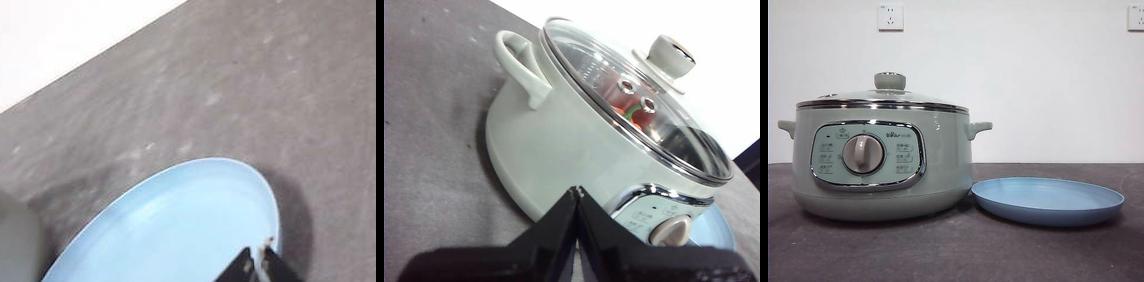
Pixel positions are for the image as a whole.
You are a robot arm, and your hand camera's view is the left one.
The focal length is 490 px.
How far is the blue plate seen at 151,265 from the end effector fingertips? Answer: Around 223 millimeters
